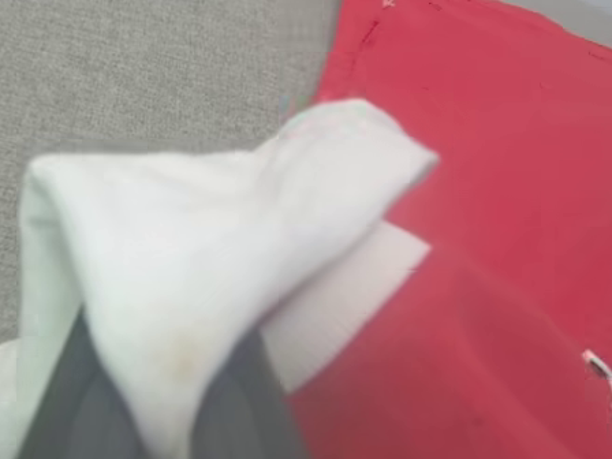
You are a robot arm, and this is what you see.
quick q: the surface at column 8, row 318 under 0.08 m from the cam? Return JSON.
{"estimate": false}
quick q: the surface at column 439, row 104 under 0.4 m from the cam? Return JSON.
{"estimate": true}
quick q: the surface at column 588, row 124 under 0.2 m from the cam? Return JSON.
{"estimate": false}
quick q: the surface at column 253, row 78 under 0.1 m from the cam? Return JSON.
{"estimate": false}
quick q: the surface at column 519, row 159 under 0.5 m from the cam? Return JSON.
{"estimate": true}
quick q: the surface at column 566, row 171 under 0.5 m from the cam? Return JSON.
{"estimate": true}
